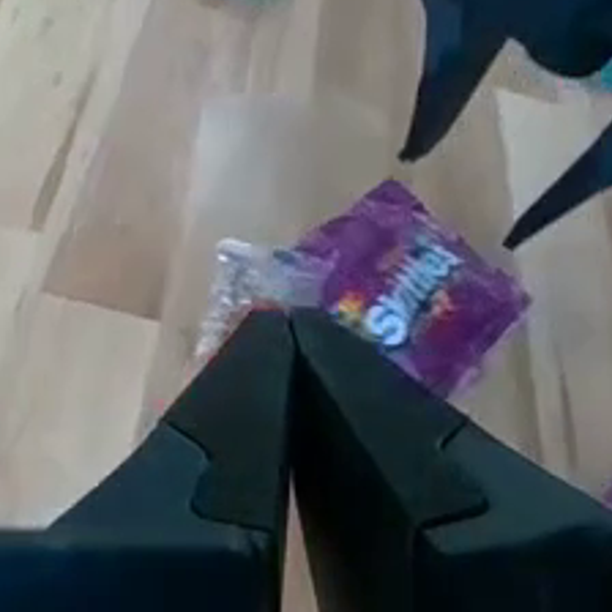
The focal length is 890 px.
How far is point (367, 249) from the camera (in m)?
0.32
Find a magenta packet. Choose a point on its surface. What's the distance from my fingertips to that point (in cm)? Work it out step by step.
Where the fingertips would meet: pixel (295, 353), depth: about 11.0 cm
Magenta packet: pixel (422, 299), depth: about 30.8 cm
Ahead = object depth - fingertip depth = 30.8 - 11.0 = 19.8 cm
Right of the fingertips: about 6.3 cm
Down from the fingertips: about 1.6 cm
Total distance = sqrt(ahead^2 + right^2 + down^2) = sqrt(19.8^2 + 6.3^2 + 1.6^2) = 20.8 cm
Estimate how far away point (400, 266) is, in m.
0.32
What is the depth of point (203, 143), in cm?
33.8
